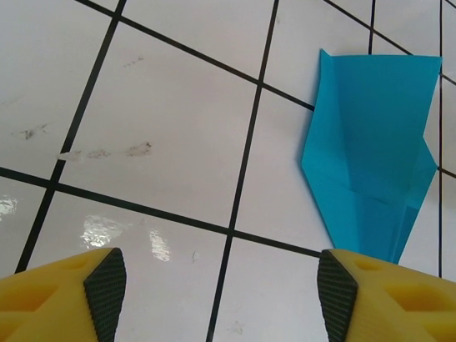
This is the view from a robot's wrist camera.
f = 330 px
TCP to the blue paper at (369, 166) along tool axis: 14.0 centimetres
the blue paper at (369, 166) lateral position vs fingertips: right 11.0 centimetres
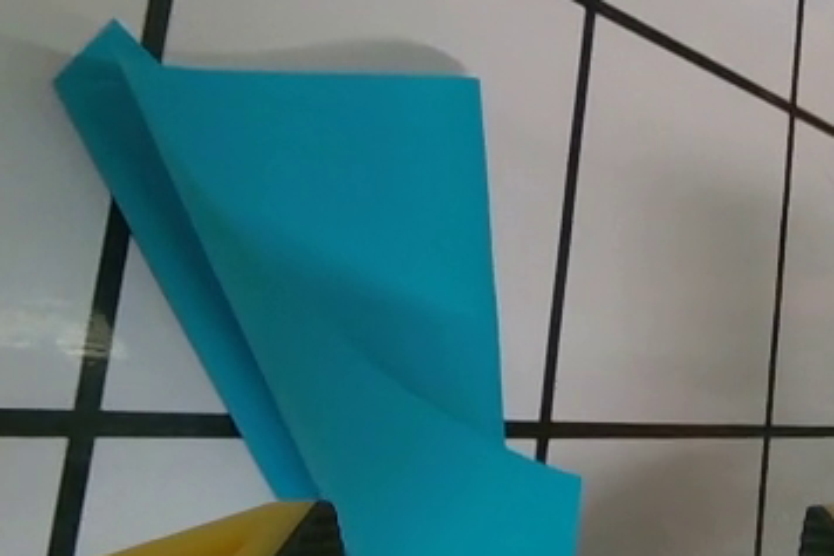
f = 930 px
TCP to the paper at (305, 207) along tool axis: 7.5 centimetres
the paper at (305, 207) lateral position vs fingertips: left 4.6 centimetres
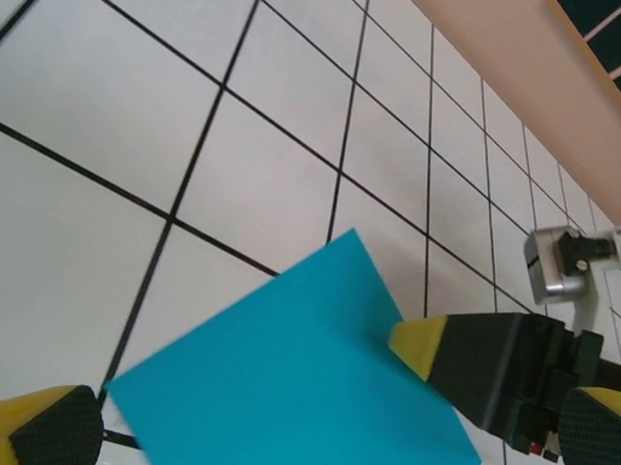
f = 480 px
TCP to the paper at (281, 413) along tool axis: 10.7 centimetres
the paper at (281, 413) lateral position vs fingertips: left 2.3 centimetres
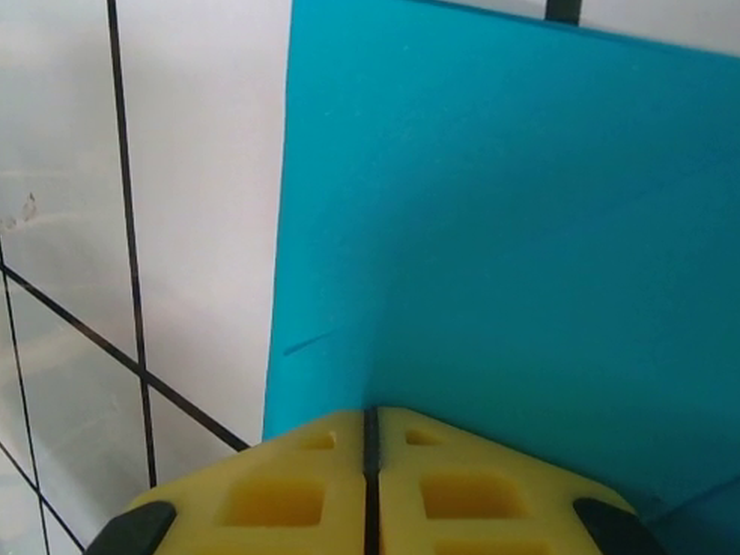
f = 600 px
the blue paper at (560, 239) lateral position vs fingertips: right 2.0 centimetres
